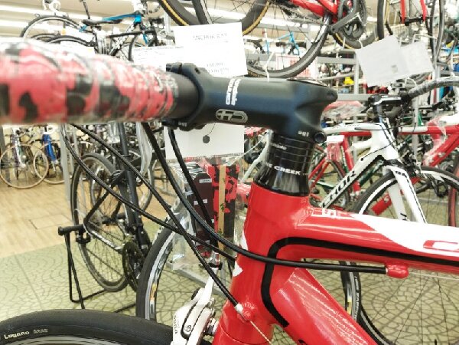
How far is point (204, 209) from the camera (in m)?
0.24
